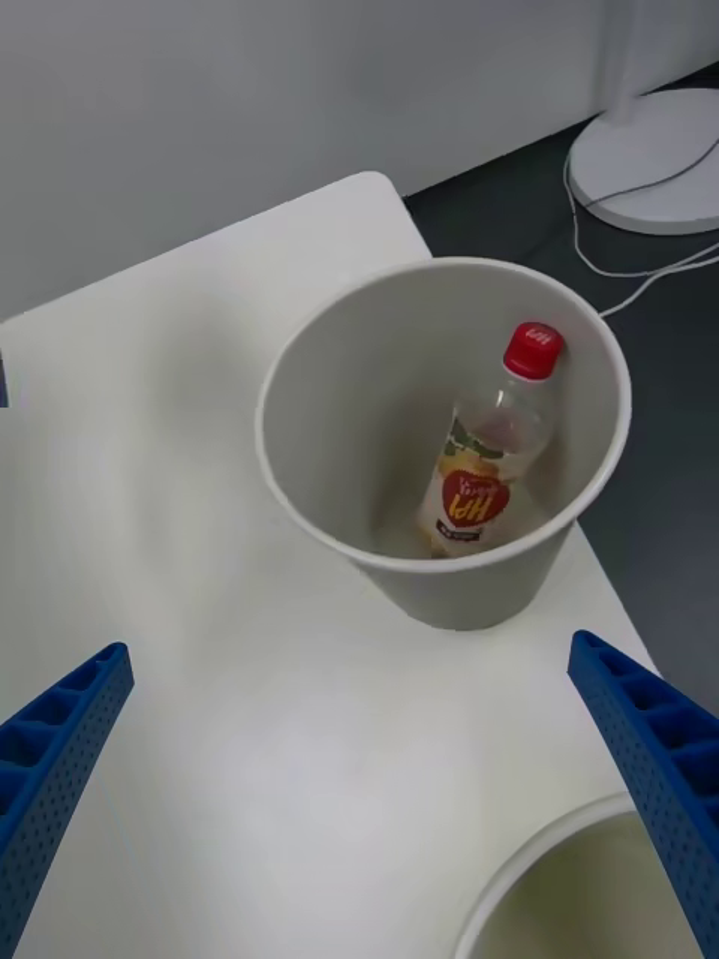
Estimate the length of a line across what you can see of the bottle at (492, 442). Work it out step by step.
Actual size: about 5.8 cm
Edge pixels: (452, 421), (530, 462)
Size in pixels = sqrt((530 - 452)^2 + (462 - 421)^2) = 88 px
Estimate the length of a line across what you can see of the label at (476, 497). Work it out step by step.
Actual size: about 5.8 cm
Edge pixels: (431, 480), (505, 508)
Size in pixels = sqrt((505 - 431)^2 + (508 - 480)^2) = 79 px
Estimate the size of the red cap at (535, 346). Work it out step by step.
Actual size: about 3.3 cm
Edge pixels: (522, 377), (544, 326)
Size in pixels = sqrt((544 - 522)^2 + (377 - 326)^2) = 56 px
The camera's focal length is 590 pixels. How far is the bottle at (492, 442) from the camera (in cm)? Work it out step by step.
Distance = focal length * actual size / size in pixels = 590 * 5.8 / 88 = 38.9 cm
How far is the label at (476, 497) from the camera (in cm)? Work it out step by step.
Distance = focal length * actual size / size in pixels = 590 * 5.8 / 79 = 43.3 cm
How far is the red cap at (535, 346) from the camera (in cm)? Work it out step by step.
Distance = focal length * actual size / size in pixels = 590 * 3.3 / 56 = 34.8 cm
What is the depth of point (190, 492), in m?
0.626
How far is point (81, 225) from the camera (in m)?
1.599
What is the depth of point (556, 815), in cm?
41.7
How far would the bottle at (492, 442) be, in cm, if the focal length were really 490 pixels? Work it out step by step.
Distance = focal length * actual size / size in pixels = 490 * 5.8 / 88 = 32.3 cm
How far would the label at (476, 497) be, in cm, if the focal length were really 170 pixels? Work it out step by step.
Distance = focal length * actual size / size in pixels = 170 * 5.8 / 79 = 12.5 cm
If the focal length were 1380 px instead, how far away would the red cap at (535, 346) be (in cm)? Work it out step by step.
Distance = focal length * actual size / size in pixels = 1380 * 3.3 / 56 = 81.3 cm
